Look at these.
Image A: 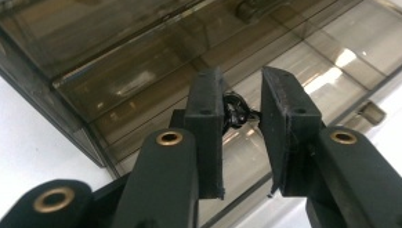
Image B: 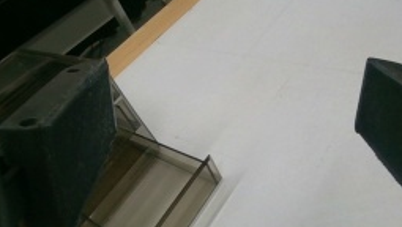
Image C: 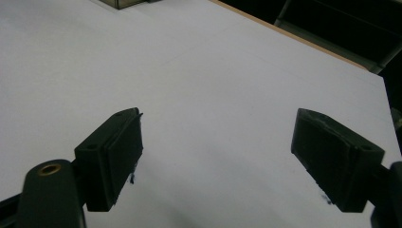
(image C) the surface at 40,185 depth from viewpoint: 5 centimetres
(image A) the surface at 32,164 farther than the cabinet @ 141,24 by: 5 centimetres
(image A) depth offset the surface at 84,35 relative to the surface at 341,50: -8 centimetres
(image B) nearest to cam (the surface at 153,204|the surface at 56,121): the surface at 56,121
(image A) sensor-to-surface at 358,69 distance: 18 centimetres
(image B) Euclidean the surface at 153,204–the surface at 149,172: 3 centimetres
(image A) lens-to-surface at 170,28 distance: 14 centimetres
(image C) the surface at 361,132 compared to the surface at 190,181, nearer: the surface at 190,181
